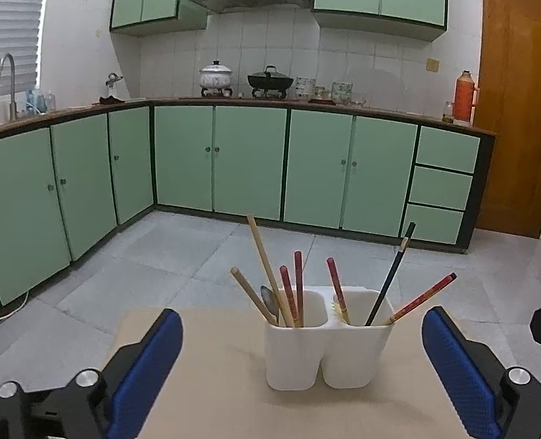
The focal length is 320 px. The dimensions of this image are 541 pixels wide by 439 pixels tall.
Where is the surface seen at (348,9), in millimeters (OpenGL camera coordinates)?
(407, 1183, -1480)

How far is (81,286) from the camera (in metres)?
1.313

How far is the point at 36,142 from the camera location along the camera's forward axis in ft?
3.584

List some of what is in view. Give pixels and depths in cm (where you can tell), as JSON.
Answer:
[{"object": "metal spoon", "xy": [269, 302]}, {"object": "black chopstick", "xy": [392, 272], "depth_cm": 37.1}, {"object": "white two-compartment utensil holder", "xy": [329, 362], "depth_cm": 35.7}]

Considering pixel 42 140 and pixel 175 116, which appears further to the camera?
pixel 175 116

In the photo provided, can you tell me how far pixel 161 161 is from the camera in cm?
205.5

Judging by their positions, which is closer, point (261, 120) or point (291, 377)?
point (291, 377)

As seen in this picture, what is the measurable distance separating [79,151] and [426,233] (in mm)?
1968

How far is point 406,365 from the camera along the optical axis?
401 millimetres

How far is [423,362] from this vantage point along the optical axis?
1.321 feet

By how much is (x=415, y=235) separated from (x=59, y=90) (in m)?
2.441

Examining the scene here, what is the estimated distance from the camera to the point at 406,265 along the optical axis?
163.4 cm

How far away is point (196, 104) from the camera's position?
6.040ft

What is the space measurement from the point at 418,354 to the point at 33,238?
149.6 centimetres

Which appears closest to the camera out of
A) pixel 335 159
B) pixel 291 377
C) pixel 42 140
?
pixel 291 377

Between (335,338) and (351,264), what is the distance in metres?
1.355

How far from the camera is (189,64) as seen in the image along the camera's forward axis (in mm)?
2272

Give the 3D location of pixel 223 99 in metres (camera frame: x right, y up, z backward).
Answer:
(-0.286, 0.710, -1.800)
